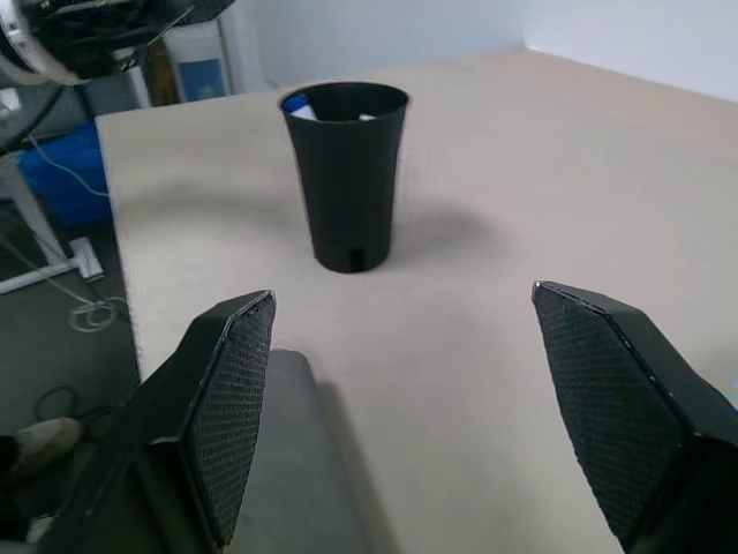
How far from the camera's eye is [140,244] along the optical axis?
36.7 centimetres

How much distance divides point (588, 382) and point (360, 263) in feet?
0.810

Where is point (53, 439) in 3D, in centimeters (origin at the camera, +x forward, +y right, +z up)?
(99.0, -68.6, -36.9)

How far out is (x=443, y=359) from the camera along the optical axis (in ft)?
0.850

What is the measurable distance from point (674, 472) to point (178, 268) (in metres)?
0.334

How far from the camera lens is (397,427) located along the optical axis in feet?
0.743

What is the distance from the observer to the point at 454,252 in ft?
1.129

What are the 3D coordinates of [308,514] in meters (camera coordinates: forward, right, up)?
(0.167, -0.021, -0.090)

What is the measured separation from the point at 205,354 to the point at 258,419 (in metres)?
0.026

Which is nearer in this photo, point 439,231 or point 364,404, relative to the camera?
point 364,404

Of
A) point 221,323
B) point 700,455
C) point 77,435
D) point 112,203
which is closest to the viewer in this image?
point 700,455

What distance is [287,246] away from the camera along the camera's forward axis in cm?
35.6

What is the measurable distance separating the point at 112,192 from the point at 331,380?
330 mm

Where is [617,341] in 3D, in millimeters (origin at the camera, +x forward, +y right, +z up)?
(71, 40, -11)

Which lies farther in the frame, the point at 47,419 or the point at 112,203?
the point at 47,419

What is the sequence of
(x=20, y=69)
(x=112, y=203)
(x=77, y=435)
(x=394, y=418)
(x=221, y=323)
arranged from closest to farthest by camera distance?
1. (x=221, y=323)
2. (x=394, y=418)
3. (x=20, y=69)
4. (x=112, y=203)
5. (x=77, y=435)

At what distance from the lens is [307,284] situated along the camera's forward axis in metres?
0.318

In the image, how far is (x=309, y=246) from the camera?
1.164ft

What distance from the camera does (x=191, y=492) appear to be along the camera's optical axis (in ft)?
0.199

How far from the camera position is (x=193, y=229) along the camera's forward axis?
38.3cm

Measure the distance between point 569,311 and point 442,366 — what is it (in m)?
0.174

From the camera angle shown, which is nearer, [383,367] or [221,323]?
[221,323]

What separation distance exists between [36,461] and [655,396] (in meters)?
1.228
